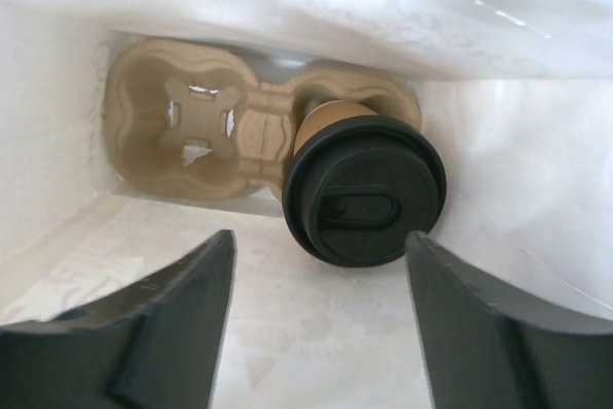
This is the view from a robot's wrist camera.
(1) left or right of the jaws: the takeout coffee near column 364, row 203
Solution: Right.
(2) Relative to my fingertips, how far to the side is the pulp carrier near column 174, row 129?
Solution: Left: 4.2 inches.
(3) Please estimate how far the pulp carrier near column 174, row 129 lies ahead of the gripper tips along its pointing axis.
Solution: About 5.4 inches.
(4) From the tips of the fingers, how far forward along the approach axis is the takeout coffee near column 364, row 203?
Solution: About 1.8 inches.
